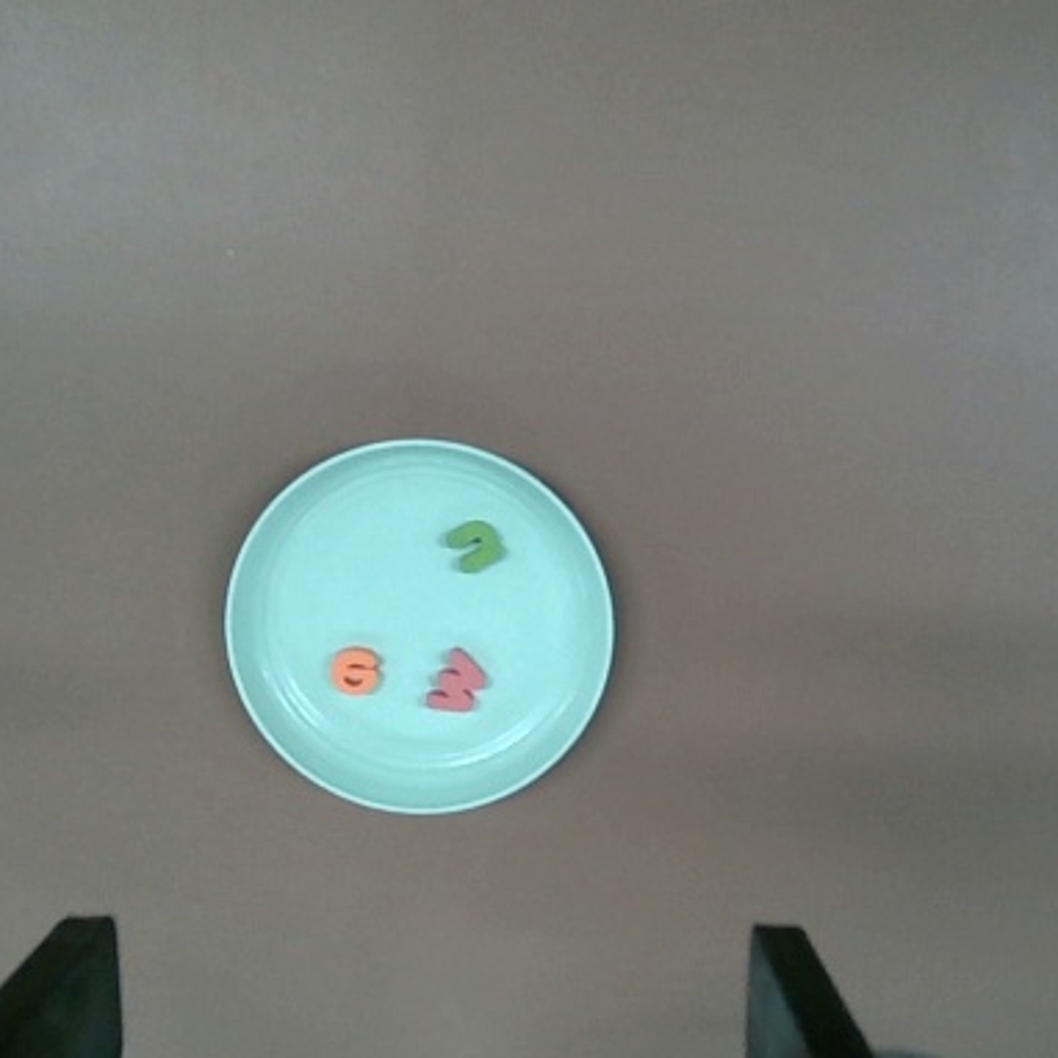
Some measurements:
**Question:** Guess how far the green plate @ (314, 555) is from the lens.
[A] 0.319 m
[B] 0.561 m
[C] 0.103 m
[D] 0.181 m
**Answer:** B

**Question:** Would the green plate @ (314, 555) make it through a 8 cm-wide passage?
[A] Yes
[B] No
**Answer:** B

